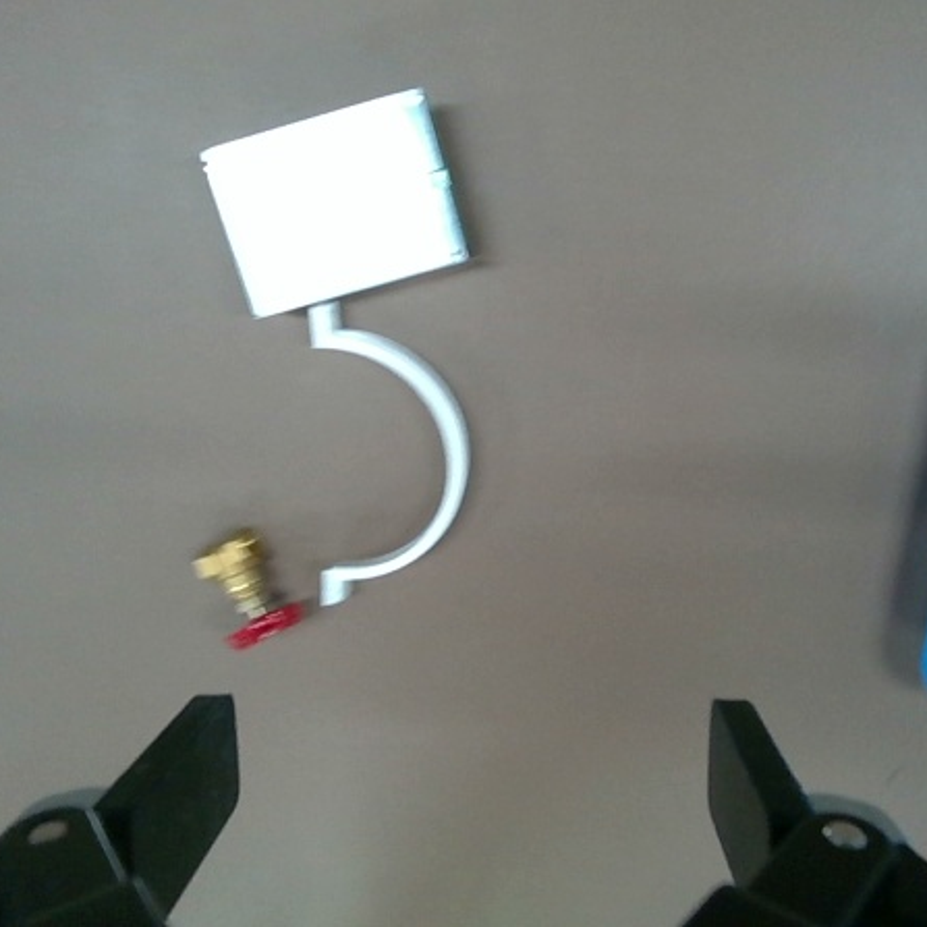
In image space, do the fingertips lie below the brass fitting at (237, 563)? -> yes
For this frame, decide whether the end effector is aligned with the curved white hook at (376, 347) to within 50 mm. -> no
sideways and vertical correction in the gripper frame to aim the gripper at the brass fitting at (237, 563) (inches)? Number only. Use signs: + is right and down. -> -7.1, 2.1
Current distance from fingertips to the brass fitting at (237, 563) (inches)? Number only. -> 16.1
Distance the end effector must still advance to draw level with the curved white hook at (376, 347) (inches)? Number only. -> 13.3
